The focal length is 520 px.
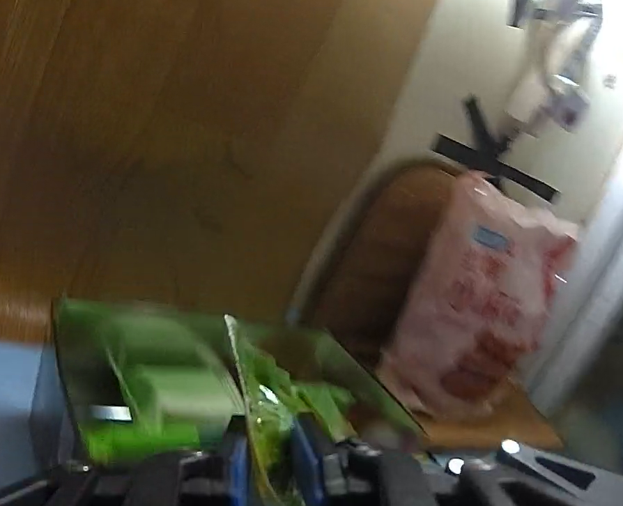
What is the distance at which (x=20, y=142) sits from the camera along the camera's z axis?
31.0 cm

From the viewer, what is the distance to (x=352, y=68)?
1.252 ft

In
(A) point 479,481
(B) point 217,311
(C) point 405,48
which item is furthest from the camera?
(B) point 217,311

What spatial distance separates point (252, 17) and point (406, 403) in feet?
1.18

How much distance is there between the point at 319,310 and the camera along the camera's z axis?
0.50 meters

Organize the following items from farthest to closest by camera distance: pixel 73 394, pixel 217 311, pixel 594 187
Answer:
pixel 594 187 > pixel 217 311 > pixel 73 394

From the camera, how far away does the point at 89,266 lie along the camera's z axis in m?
0.38

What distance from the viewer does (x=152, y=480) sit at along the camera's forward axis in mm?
81

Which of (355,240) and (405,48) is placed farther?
(355,240)

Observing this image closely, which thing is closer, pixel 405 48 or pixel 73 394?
pixel 73 394

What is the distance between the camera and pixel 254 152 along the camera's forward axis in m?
0.39

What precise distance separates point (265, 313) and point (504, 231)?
0.765 ft

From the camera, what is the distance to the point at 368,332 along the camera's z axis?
518 mm

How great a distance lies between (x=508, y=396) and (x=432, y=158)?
333 millimetres

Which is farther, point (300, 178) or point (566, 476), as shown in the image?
point (300, 178)

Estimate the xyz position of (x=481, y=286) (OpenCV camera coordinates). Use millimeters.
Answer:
(152, 27, 445)

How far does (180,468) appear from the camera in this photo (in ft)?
0.29

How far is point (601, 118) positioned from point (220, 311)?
0.53 m

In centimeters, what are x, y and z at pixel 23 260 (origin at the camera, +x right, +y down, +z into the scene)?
(-21.6, 0.1, 34.9)

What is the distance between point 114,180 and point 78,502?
1.036 ft

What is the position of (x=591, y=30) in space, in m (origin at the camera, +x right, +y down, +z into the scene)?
(0.287, -0.234, 0.440)

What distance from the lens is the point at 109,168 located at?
34.9 centimetres

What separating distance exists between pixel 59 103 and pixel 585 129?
0.58m
